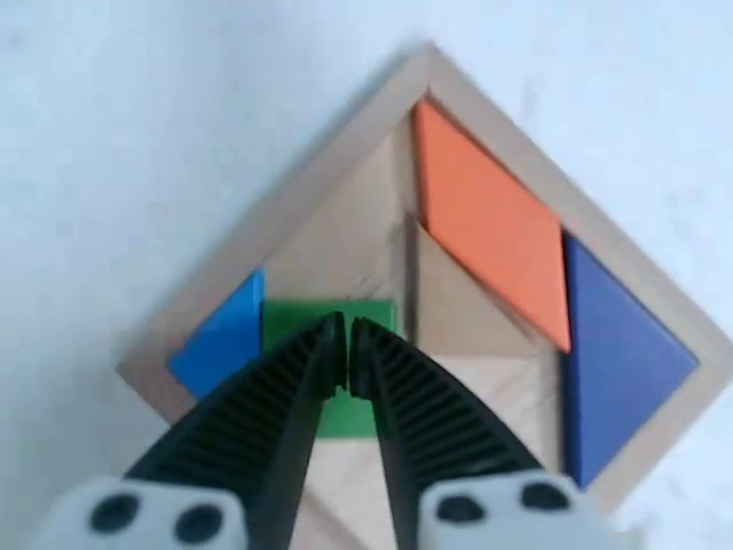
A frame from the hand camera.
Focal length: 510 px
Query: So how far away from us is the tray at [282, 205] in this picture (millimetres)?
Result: Approximately 145 mm.
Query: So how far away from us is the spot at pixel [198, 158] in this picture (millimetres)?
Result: Approximately 146 mm.
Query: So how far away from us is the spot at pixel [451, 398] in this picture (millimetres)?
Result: Approximately 101 mm.
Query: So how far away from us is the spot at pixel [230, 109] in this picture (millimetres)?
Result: Approximately 147 mm.
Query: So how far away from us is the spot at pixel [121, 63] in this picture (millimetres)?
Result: Approximately 147 mm.
